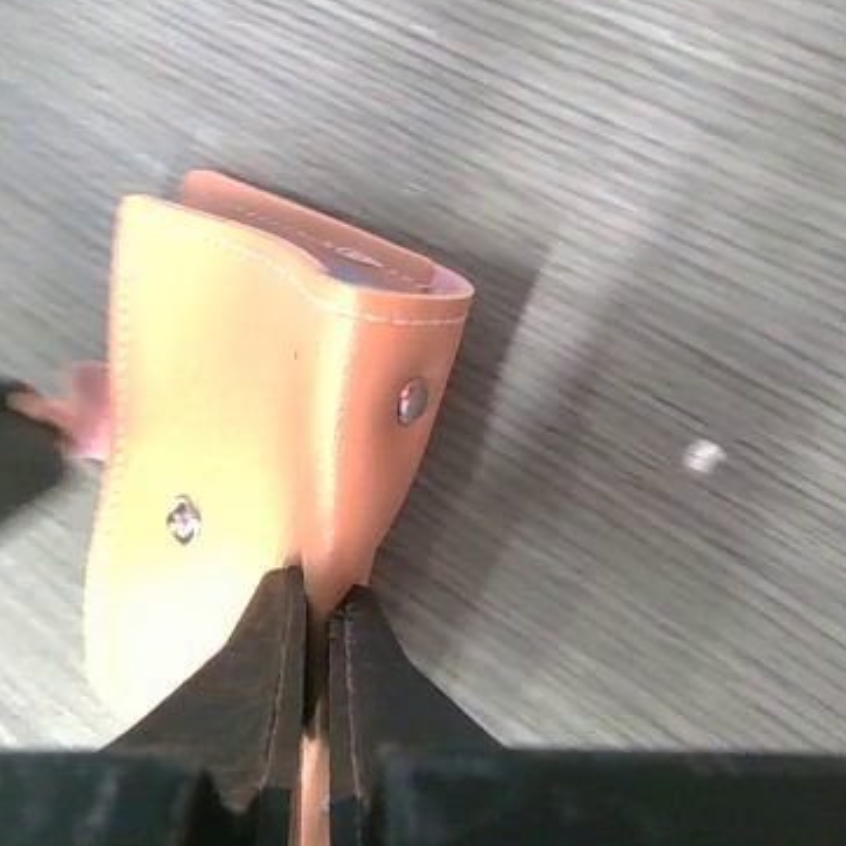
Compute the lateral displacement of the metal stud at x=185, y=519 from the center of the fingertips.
23 mm left
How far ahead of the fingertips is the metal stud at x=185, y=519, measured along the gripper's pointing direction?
Around 14 mm
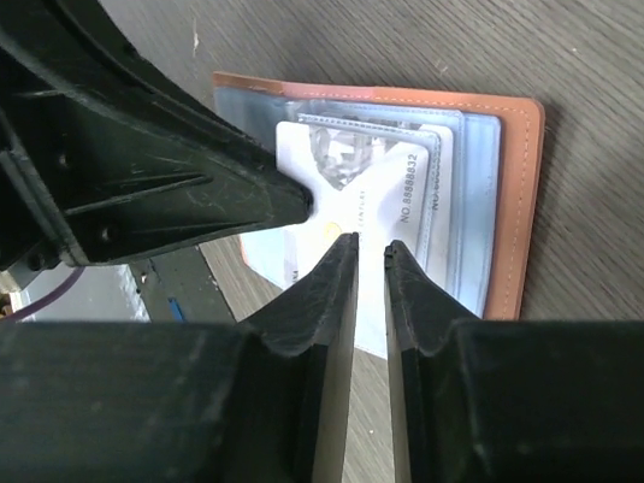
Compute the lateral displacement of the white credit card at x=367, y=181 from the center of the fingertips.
1 mm left
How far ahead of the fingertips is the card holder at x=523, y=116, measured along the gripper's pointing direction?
Around 22 mm
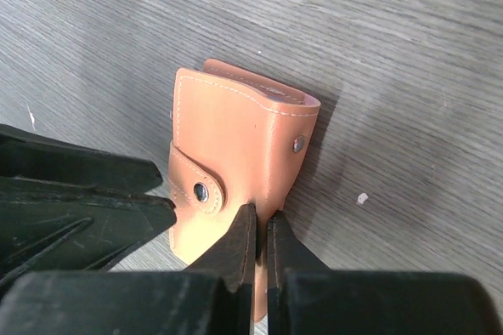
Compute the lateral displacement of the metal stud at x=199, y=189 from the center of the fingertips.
31 mm left
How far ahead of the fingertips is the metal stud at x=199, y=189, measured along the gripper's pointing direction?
Around 15 mm
